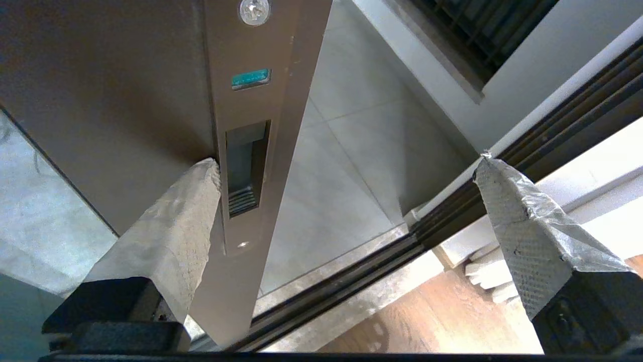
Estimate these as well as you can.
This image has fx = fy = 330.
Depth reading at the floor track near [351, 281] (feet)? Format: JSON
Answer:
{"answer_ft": 3.9}
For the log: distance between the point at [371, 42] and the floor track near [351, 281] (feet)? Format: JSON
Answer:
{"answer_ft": 4.4}
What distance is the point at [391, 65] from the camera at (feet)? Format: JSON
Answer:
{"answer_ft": 5.9}
